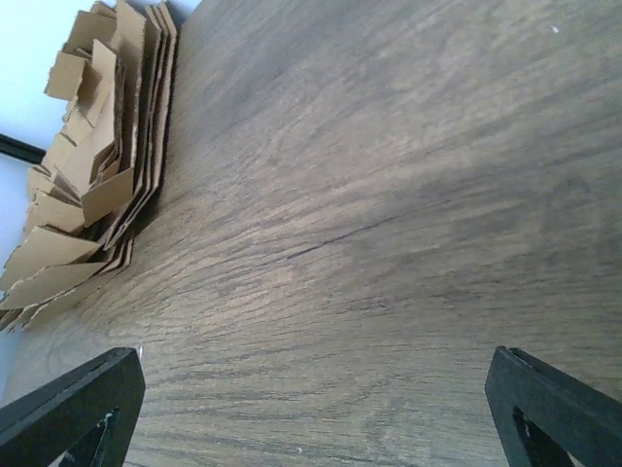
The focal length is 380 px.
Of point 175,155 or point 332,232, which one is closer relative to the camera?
point 332,232

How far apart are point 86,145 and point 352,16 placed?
0.52m

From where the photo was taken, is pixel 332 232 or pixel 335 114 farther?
pixel 335 114

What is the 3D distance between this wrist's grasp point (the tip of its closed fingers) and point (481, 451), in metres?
0.08

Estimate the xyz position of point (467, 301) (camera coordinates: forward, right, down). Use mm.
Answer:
(147, 62, 26)

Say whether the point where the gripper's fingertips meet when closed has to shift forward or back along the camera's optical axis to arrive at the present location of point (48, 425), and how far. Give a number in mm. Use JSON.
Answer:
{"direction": "back", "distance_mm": 32}

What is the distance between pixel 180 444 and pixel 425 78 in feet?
0.89

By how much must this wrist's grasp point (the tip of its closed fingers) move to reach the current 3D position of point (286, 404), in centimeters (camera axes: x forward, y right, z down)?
(10.2, -1.4, 5.5)

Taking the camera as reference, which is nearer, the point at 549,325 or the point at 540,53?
the point at 549,325

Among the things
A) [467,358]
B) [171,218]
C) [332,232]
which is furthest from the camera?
[171,218]

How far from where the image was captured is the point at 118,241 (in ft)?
1.30

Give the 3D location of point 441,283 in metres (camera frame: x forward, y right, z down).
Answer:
(0.157, 0.055, 0.021)

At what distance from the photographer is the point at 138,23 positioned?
0.51 metres

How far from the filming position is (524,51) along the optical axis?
0.525 feet

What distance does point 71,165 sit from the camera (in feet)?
2.00

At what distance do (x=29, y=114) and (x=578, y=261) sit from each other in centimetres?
87.9

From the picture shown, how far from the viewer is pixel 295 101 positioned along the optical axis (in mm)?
270

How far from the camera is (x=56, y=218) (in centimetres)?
42.2

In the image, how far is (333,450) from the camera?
170 mm

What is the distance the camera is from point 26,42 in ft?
1.88

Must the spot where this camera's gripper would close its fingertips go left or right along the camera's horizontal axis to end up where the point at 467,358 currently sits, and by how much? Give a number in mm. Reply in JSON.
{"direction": "right", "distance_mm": 58}

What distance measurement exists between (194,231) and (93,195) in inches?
4.87

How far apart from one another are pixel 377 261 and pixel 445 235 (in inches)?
1.38

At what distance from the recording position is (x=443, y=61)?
18.8cm

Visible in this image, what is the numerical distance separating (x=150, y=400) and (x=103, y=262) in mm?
169

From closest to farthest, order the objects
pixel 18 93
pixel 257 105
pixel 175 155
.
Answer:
pixel 257 105 → pixel 175 155 → pixel 18 93

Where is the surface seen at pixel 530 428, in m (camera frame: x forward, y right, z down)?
(0.082, 0.048, 0.042)
